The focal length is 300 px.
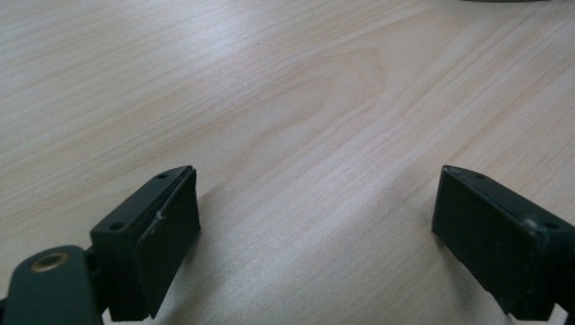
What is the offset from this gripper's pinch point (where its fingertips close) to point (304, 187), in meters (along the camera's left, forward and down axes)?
(0.002, 0.022, 0.004)

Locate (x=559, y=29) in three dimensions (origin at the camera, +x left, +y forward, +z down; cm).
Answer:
(-17.2, 18.6, -8.5)

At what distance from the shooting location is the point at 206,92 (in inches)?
6.34

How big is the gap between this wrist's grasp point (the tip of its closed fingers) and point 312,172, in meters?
0.03

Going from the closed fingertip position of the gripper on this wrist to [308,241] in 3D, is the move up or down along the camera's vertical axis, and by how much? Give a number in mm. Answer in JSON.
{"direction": "down", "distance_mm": 26}

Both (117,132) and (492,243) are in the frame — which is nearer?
(492,243)

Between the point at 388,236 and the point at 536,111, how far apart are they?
0.367 feet

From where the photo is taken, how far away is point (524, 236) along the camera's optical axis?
64 mm

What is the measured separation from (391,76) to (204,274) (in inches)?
5.54

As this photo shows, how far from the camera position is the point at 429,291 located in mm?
115

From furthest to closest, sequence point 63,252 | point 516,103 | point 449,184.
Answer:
point 516,103 → point 449,184 → point 63,252

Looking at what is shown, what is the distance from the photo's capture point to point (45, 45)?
178mm

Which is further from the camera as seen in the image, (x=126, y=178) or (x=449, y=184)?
(x=126, y=178)

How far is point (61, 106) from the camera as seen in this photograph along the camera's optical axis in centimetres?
15.7

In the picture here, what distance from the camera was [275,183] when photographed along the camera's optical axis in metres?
0.14

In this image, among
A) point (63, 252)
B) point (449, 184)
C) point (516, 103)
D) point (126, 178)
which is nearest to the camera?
point (63, 252)

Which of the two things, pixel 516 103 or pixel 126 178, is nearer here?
pixel 126 178

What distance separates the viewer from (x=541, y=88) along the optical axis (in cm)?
16.3

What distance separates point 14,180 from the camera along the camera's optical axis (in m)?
0.14

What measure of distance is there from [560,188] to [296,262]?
12.8 centimetres

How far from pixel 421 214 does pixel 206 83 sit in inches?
5.07

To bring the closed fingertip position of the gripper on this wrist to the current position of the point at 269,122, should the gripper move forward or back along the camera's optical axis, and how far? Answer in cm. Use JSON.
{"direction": "forward", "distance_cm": 3.8}

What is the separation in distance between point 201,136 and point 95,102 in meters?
0.07

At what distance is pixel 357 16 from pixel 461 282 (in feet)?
0.54

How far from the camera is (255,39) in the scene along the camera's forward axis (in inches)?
7.10

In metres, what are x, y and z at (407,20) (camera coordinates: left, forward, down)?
(-0.077, 0.189, -0.092)

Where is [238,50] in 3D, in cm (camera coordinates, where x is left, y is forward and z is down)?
(3.0, 17.6, -6.7)
